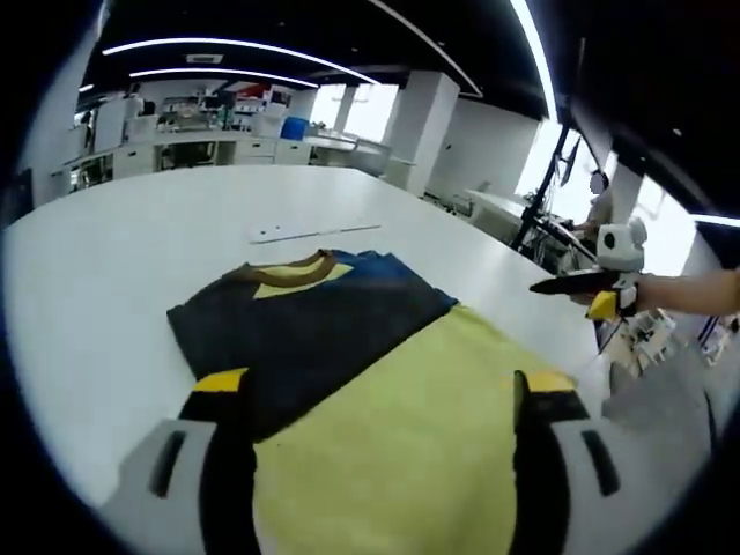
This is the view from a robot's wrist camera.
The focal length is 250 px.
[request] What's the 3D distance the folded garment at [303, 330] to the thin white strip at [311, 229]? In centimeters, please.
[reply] 25.3
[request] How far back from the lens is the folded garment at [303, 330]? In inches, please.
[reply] 8.9
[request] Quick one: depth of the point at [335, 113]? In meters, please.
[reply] 5.834
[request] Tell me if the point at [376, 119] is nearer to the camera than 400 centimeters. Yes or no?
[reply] No
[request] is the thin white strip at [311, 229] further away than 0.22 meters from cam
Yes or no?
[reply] Yes
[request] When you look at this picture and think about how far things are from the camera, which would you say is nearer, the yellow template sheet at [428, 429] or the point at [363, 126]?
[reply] yellow template sheet at [428, 429]
